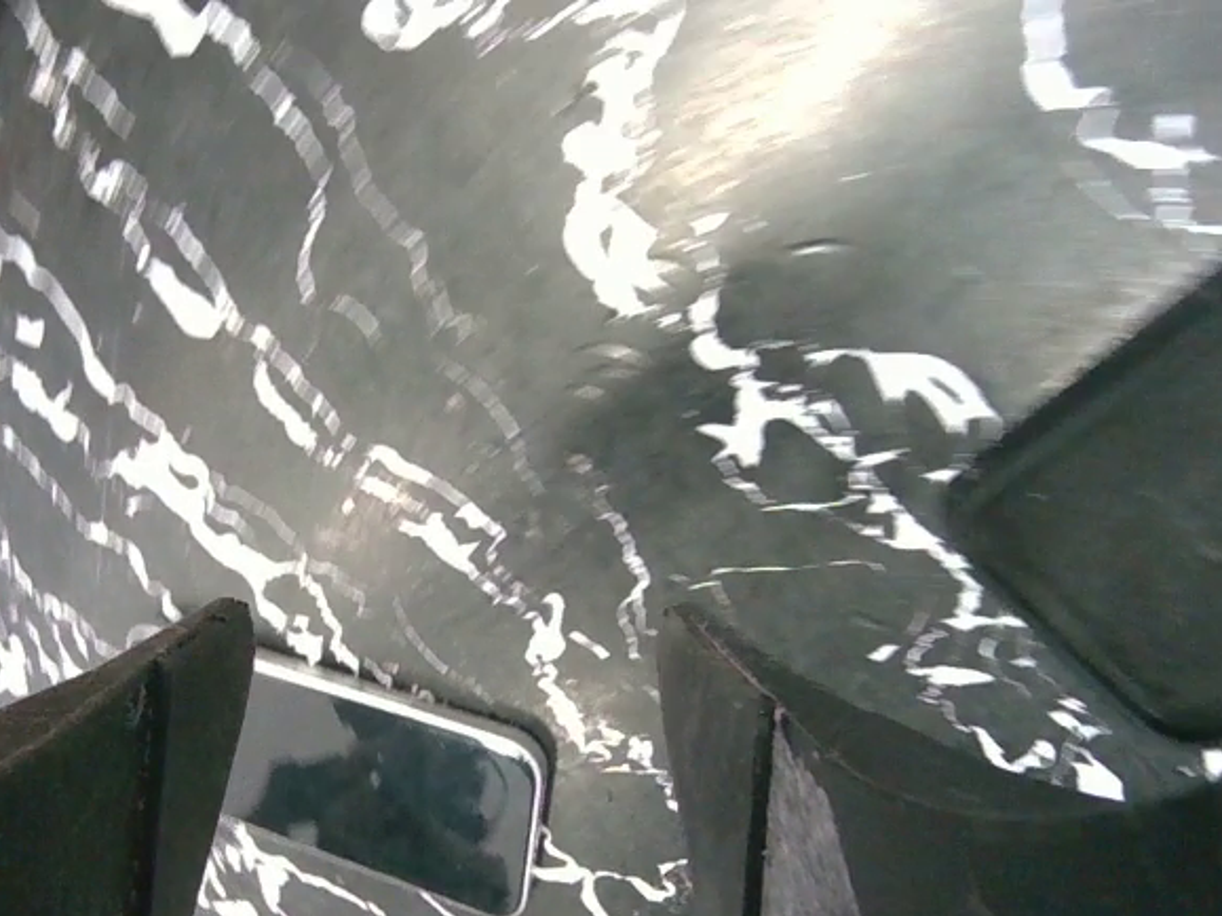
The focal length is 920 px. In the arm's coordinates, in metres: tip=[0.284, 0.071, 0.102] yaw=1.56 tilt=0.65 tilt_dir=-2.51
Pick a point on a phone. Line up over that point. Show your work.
Phone: pixel (393, 781)
Spot straight below the gripper: (612, 464)
Error right in the image ≈ -0.063 m
Error up in the image ≈ -0.109 m
Image right, in the arm's axes = (cos(yaw), sin(yaw)) = (cos(1.56), sin(1.56)) = (0.011, 1.000)
Image up, in the arm's axes = (-sin(yaw), cos(yaw)) = (-1.000, 0.011)
Move = error right × image right + error up × image up = -0.063 × (0.011, 1.000) + (-0.109) × (-1.000, 0.011) = (0.108, -0.064) m
Target = tip + move = (0.284, 0.071) + (0.108, -0.064) = (0.392, 0.007) m
Distance to move = √(0.108² + (-0.064)²) = 0.126 m
Lined up before moving (within 0.02 m)? 0.126 ≥ 0.02, so no
